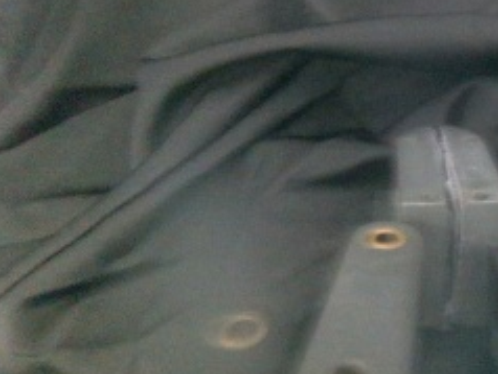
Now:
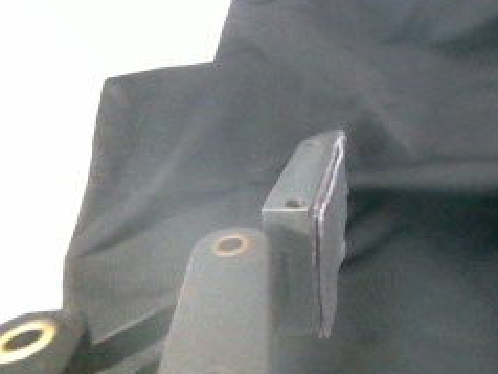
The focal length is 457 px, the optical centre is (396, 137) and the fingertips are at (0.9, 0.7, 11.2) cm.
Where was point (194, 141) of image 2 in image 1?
[89, 29]
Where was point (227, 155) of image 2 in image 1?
[128, 41]
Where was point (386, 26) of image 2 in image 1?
out of view
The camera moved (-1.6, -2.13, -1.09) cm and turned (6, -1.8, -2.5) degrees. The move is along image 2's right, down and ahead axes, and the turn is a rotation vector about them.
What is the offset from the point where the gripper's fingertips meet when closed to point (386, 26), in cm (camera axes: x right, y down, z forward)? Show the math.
Match in image 1: out of view, so can't triangulate
Depth ≈ 18.2 cm
Right of the camera = (x - centre x) * depth / focal length = (386 - 396) * 18.2 / 457 = -0.4 cm
Down from the camera = (y - centre y) * depth / focal length = (26 - 137) * 18.2 / 457 = -4.4 cm
From the fingertips = (right, down, depth) - fingertips = (-0.4, -4.4, 18.2) - (0.9, 0.7, 11.2) = (-1.3, -5.1, 7.0) cm
If I closed now, would that point be between the fingertips? no
